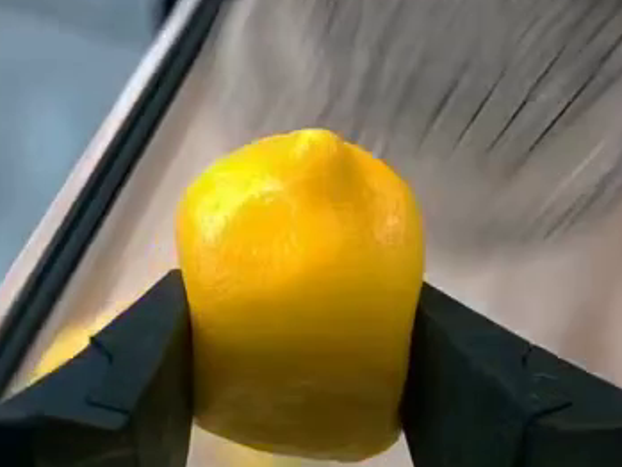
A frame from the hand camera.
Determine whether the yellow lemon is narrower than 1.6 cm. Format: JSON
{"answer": false}

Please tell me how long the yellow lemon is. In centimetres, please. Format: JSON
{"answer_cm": 5}

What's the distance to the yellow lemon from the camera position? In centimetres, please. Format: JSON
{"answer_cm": 8}

